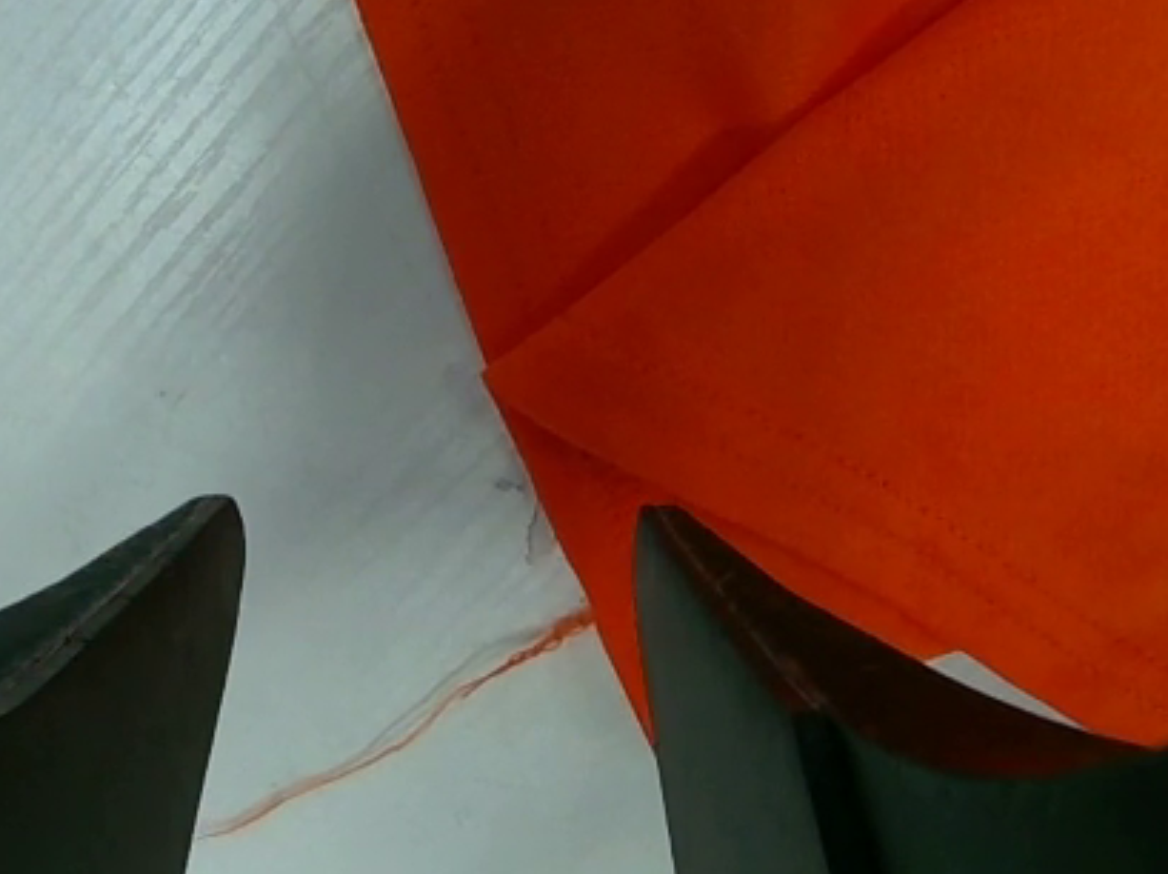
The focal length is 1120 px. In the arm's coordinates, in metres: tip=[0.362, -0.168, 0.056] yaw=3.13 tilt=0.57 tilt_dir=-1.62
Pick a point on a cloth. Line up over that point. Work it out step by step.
Cloth: at (898, 87)
Spot straight below the gripper: (439, 434)
Error right in the picture ≈ 0.065 m
Error up in the picture ≈ 0.055 m
Picture right, in the arm's axes = (cos(yaw), sin(yaw)) = (cos(3.13), sin(3.13)) = (-1.000, 0.012)
Picture up, in the arm's axes = (-sin(yaw), cos(yaw)) = (-0.012, -1.000)
Move = error right × picture right + error up × picture up = 0.065 × (-1.000, 0.012) + 0.055 × (-0.012, -1.000) = (-0.066, -0.054) m
Target = tip + move = (0.362, -0.168) + (-0.066, -0.054) = (0.296, -0.222) m
Length of the move = √((-0.066)² + (-0.054)²) = 0.085 m
Lined up already (within 0.02 m)? 0.085 ≥ 0.02, so no
